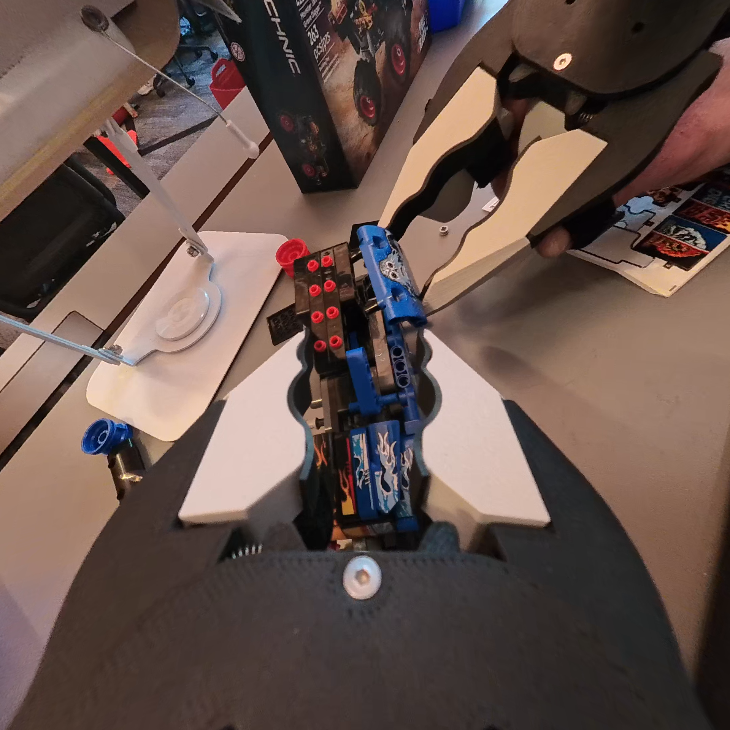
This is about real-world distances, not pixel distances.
| distance from point (433, 257) to point (177, 392) | 0.25 meters |
| depth reading for point (177, 392) | 0.27 meters |
| farther from lens, point (526, 70) or point (470, 14) | point (470, 14) |
| farther one between point (433, 257) and point (454, 201) | point (433, 257) |
| sensor-to-point (407, 20) distance | 0.33 meters |
